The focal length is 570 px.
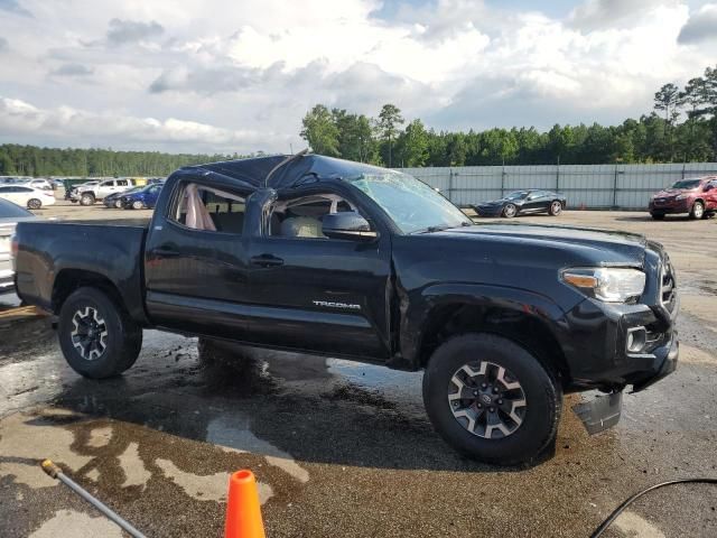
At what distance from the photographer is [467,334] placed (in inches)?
138

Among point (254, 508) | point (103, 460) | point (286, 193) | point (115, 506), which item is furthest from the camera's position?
point (286, 193)

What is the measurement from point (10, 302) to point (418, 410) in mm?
7167

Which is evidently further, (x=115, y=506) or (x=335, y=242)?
(x=335, y=242)

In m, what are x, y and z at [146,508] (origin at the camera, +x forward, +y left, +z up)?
(3.01, 1.12, -1.27)

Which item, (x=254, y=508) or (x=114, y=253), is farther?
(x=114, y=253)

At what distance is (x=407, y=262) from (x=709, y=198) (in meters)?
23.0

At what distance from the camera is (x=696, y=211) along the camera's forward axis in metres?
22.0

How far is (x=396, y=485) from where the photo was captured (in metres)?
3.25

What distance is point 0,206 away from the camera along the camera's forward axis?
8180 millimetres

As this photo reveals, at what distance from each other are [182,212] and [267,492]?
2448mm

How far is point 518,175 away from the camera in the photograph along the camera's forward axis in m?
35.9

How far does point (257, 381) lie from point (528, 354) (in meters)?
2.64

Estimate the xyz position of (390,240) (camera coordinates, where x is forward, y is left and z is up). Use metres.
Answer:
(3.68, -0.21, 0.18)

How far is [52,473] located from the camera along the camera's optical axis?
2.51 meters

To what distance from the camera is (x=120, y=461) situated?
355 centimetres

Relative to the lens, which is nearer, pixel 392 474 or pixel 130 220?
pixel 392 474

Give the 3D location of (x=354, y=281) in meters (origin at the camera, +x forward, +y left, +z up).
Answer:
(3.72, 0.03, -0.08)

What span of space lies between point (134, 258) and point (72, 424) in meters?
1.36

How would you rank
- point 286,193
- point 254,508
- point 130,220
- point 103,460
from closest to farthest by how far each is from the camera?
point 254,508 < point 103,460 < point 286,193 < point 130,220

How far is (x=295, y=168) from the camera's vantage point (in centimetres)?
439

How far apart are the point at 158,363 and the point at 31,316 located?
3112 millimetres

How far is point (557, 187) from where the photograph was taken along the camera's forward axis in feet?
115
